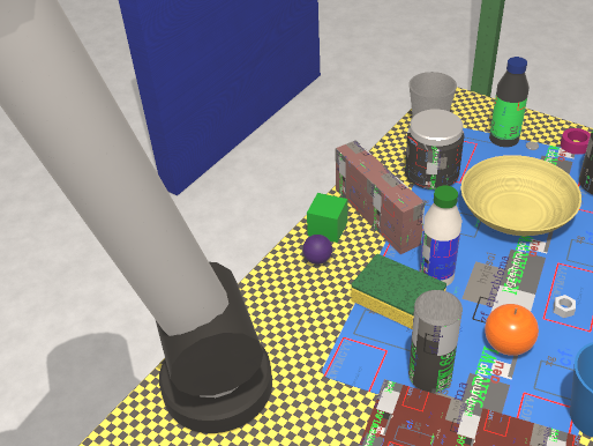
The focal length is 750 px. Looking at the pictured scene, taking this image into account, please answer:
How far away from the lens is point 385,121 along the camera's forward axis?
2.620 m

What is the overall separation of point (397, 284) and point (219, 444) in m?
0.310

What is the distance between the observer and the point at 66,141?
1.970 feet

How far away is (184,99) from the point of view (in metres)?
2.236

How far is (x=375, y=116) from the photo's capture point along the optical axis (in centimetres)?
264.9

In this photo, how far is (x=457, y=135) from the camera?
1126 mm

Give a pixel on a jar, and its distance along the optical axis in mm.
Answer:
(434,149), 1128 mm

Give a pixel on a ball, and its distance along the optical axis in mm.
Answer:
(317, 248), 1051 mm

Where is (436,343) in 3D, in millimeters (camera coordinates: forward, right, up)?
(841, 157, -135)

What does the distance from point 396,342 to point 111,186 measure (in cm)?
47.1

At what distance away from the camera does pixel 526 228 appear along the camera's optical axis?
110.5cm

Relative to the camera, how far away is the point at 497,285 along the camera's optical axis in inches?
40.58

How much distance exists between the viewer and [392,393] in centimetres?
89.9

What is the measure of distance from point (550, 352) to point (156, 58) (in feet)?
4.811

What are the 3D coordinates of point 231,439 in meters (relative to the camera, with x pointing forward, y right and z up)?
(0.877, -0.077, -0.254)
